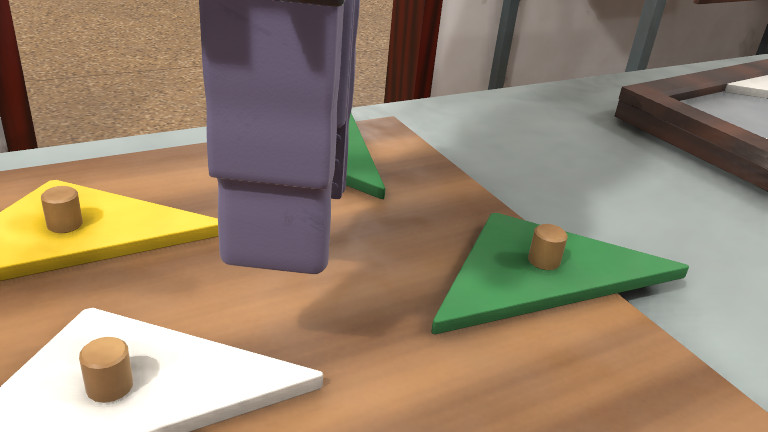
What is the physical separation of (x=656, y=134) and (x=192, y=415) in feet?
1.07

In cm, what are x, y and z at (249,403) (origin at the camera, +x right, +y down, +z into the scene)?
(-3.8, 5.3, 19.2)

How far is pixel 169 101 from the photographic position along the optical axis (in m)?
2.46

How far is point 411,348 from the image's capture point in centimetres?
22.3

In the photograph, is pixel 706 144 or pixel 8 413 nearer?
pixel 8 413

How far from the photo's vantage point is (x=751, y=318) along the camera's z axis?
10.49 inches

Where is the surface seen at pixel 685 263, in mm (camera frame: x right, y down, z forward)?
(131, 21, 296)

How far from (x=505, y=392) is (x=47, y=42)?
314.0 centimetres

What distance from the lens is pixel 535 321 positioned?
24.1 cm

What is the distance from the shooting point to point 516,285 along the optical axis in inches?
9.76

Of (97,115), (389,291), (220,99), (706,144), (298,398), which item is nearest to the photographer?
(220,99)

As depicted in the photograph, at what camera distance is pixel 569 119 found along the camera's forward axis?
16.74 inches

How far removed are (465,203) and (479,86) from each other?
79.53 inches

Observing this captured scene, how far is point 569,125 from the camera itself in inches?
16.42

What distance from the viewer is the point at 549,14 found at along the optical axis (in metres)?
2.25

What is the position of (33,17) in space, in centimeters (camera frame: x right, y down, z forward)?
(-162.0, -91.7, 314.0)

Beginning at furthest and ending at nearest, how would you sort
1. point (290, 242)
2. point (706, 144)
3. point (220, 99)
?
point (706, 144) → point (290, 242) → point (220, 99)

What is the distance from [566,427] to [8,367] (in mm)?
166

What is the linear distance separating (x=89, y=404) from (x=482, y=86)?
7.147 feet

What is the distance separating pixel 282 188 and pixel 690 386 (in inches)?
5.83

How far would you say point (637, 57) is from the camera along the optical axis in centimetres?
168.0

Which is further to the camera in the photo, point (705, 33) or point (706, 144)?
point (705, 33)

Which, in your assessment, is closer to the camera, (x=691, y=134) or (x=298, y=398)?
(x=298, y=398)
